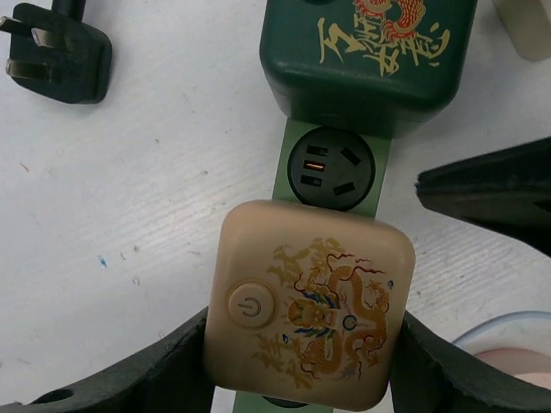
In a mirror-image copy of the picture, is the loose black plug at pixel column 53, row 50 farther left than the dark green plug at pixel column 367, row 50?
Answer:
no
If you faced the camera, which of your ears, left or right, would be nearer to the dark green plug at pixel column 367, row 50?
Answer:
left
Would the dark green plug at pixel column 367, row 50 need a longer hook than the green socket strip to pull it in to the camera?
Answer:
no
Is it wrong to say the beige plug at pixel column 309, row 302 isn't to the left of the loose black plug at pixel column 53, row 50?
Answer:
no
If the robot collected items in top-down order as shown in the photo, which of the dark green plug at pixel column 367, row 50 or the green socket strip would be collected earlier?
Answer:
the dark green plug
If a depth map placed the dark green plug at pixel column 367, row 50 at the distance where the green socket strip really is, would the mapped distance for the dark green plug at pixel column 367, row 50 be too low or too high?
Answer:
too high
